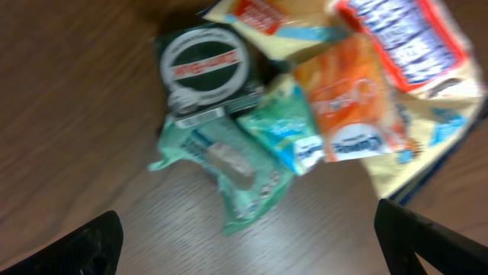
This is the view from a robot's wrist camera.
The physical width of the snack packet located at (207, 66) comes out to 6.1cm.
Tip to tip, the snack bag located at (339, 77) measures about 7.3cm.
